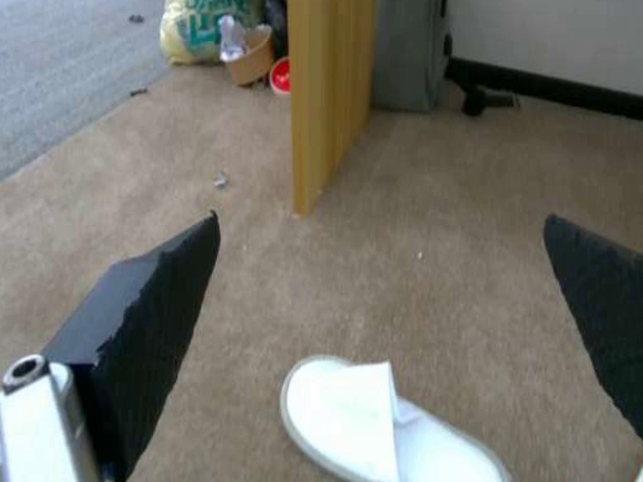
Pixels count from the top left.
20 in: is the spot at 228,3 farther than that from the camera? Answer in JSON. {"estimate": true}
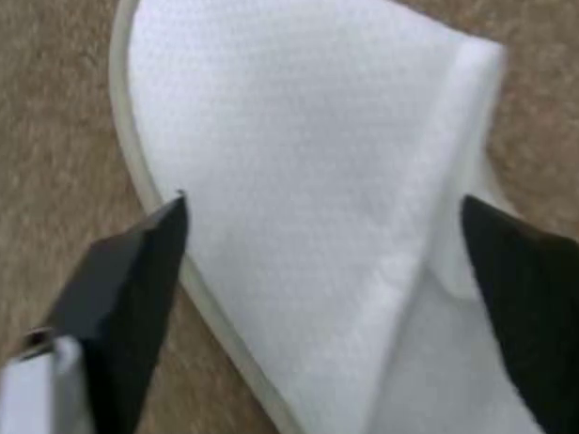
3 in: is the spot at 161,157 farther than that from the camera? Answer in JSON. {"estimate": true}
